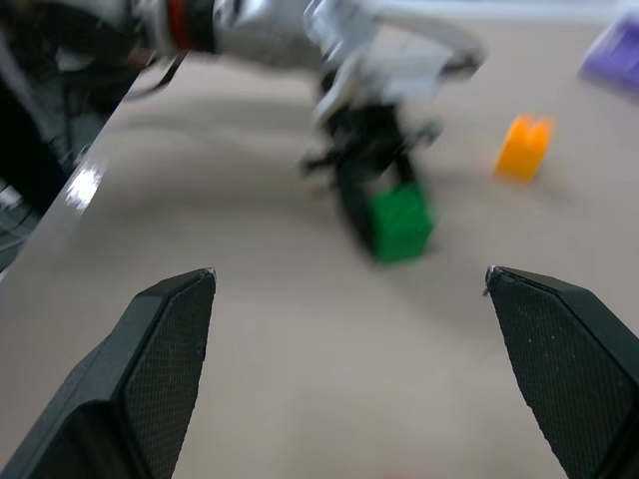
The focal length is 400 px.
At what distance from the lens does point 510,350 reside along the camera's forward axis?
0.302 ft

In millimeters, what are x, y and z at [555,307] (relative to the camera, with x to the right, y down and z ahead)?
(46, 13, 75)

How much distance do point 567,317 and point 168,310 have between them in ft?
0.238

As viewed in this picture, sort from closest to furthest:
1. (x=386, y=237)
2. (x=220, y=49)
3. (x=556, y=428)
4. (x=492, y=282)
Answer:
(x=556, y=428), (x=492, y=282), (x=386, y=237), (x=220, y=49)

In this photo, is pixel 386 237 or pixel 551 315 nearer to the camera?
pixel 551 315

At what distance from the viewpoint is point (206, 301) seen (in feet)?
0.305

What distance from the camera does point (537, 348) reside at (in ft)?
0.264

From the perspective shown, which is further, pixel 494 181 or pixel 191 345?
pixel 494 181

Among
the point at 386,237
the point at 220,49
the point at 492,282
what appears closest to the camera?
the point at 492,282

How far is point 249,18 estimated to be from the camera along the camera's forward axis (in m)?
0.275

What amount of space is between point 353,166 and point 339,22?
0.322 feet

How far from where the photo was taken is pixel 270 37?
11.09 inches

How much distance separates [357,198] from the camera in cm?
25.4

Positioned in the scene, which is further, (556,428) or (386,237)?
(386,237)

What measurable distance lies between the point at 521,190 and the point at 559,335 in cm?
26.8

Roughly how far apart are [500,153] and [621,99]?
0.739 ft

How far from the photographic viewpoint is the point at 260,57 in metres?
0.296

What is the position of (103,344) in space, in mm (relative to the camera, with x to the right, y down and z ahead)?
(-35, 18, 64)

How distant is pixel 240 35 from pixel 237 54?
0.016 meters

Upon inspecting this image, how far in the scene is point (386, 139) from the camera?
268 mm

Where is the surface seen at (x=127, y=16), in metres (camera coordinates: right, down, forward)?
(-0.136, -0.159, 0.283)

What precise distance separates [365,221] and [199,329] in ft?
0.576

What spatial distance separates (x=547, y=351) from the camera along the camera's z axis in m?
0.077
